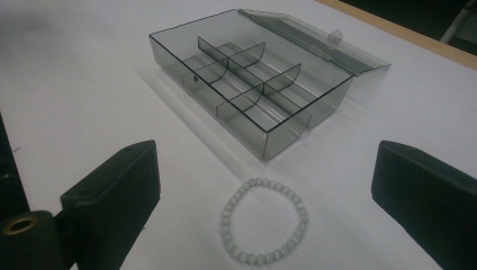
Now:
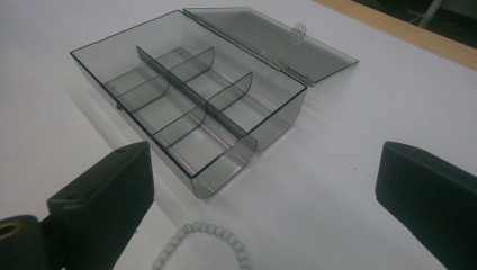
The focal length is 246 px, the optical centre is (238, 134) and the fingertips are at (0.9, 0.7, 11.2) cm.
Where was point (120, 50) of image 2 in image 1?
[186, 38]
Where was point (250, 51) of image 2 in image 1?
[301, 44]
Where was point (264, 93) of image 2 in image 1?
[308, 84]
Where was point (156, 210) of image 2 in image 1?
[222, 168]
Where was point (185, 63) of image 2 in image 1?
[237, 54]
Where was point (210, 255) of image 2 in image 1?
[273, 205]
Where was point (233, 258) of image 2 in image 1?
[291, 208]
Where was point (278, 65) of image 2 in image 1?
[327, 57]
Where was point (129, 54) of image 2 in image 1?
[191, 43]
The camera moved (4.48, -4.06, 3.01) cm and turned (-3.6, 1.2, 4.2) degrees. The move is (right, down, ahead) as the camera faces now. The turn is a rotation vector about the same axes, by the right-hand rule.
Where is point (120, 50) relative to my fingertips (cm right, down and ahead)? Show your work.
In image 1: (186, 38)
Lens distortion: small
With the camera's turn undone = (186, 38) rotated by (3.6, -1.2, -4.2) degrees = (171, 24)
Shift in x = 171 − 120 = 51 px
Pixels from centre = 171 − 238 = -67 px
Depth = (focal length × move right − pixels from centre × move ahead) ÷ shift = (246 × 4.48 − (-67) × 3.01) ÷ 51 = (1102.08 − (-201.67)) ÷ 51 = 1303.75 ÷ 51 = 25.6 cm
Right of the camera ≈ -12.3 cm
Down from the camera ≈ -8.9 cm
Offset = (right, down, depth) − fingertips = (-12.3, -8.9, 25.6) − (0.9, 0.7, 11.2) = (-13.2, -9.6, 14.4) cm
Is that point where the fingertips would close? no
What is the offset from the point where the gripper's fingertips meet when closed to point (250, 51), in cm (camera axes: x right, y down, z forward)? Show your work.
In image 1: (301, 44)
Lens distortion: small
With the camera's turn undone = (301, 44) rotated by (3.6, -1.2, -4.2) degrees = (290, 22)
Shift in x = 290 − 250 = 40 px
Pixels from centre = 290 − 238 = 52 px
Depth = (focal length × move right − pixels from centre × move ahead) ÷ shift = (246 × 4.48 − 52 × 3.01) ÷ 40 = (1102.08 − 156.52) ÷ 40 = 945.56 ÷ 40 = 23.6 cm
Right of the camera = (x − centre x) × depth ÷ focal length = (250 − 238) × 23.6 ÷ 246 = 1.2 cm
Down from the camera = (y − centre y) × depth ÷ focal length = (51 − 134) × 23.6 ÷ 246 = -8.0 cm
Offset = (right, down, depth) − fingertips = (1.2, -8.0, 23.6) − (0.9, 0.7, 11.2) = (0.3, -8.7, 12.4) cm
Is that point where the fingertips would close? no
